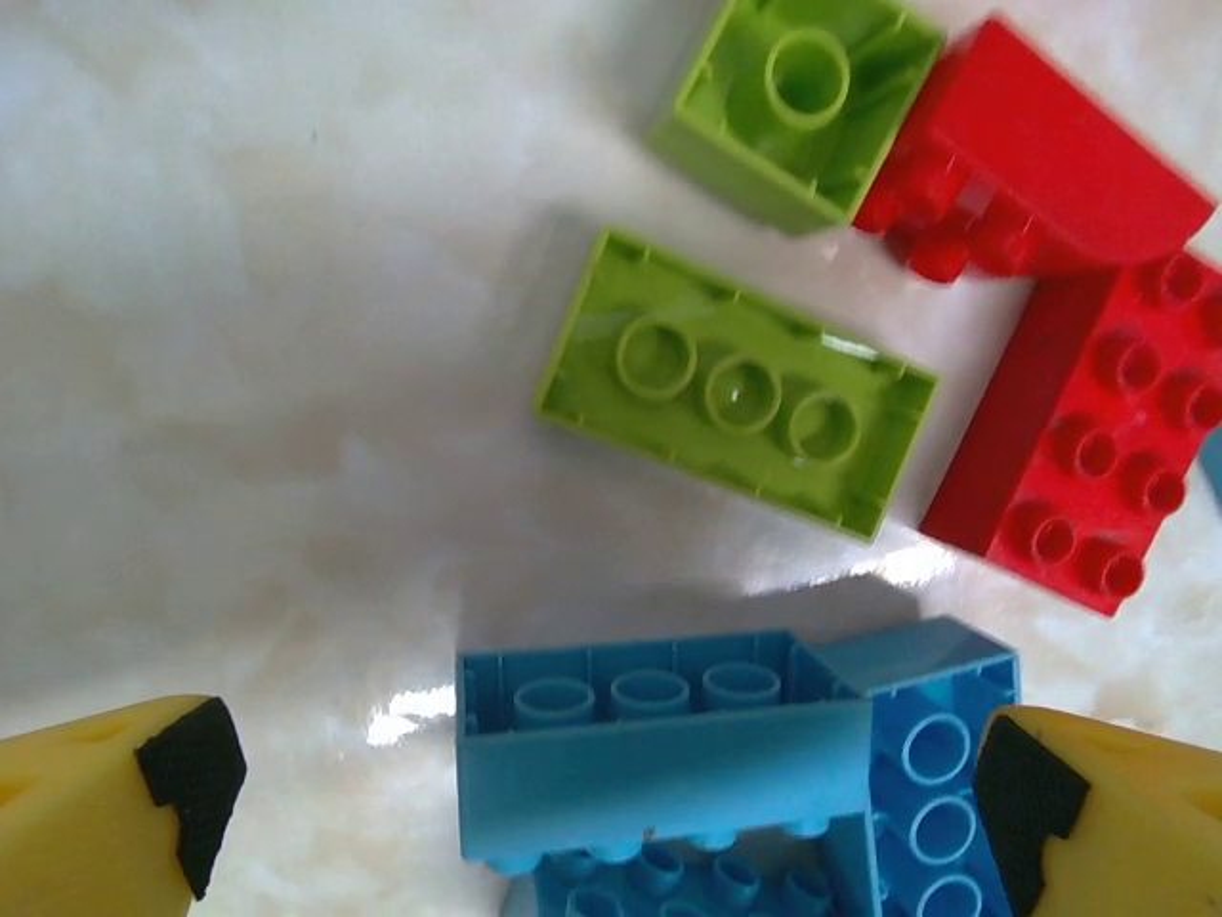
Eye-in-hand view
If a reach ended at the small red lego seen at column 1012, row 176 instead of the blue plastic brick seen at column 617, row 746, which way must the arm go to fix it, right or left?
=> Left.
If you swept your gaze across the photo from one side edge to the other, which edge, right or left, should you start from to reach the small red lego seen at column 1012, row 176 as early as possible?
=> Right.
